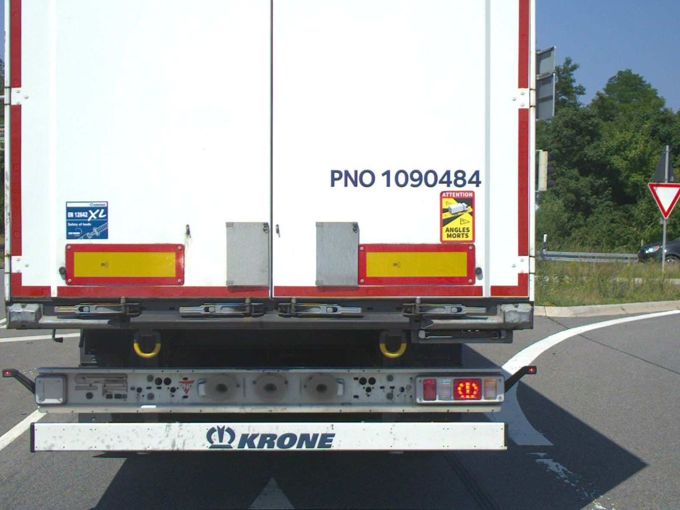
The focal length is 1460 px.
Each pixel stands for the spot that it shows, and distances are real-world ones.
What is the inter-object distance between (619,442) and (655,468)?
1.00 m

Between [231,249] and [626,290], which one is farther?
[626,290]

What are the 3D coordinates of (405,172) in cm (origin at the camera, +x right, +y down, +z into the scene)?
(33, -42, 743)

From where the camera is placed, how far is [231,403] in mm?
7251

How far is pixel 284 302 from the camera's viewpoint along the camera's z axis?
6.95 metres

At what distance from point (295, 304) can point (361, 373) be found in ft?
9.11

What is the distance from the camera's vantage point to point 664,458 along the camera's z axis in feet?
32.2

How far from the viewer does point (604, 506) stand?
811 centimetres

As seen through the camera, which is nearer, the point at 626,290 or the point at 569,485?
the point at 569,485

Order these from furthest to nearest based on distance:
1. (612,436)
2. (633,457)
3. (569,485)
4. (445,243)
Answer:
(612,436) > (633,457) > (569,485) > (445,243)

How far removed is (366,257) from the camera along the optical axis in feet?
23.2

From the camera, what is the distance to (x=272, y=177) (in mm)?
7225

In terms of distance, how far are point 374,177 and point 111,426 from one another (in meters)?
3.02

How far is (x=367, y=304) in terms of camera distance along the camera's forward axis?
275 inches

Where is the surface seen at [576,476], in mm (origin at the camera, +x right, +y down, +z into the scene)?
(1466, 1362, 9041)

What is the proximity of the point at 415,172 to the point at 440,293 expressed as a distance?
2.49 feet

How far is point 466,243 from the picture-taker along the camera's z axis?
24.0 ft

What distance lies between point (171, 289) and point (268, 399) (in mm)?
822

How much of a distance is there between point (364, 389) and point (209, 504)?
7.03 ft

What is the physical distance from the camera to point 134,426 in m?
9.12

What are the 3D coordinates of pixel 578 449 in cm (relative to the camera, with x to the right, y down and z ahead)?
(166, 135, 1020)

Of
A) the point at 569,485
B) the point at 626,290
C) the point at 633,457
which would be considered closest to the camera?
the point at 569,485

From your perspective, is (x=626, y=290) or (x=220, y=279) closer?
(x=220, y=279)
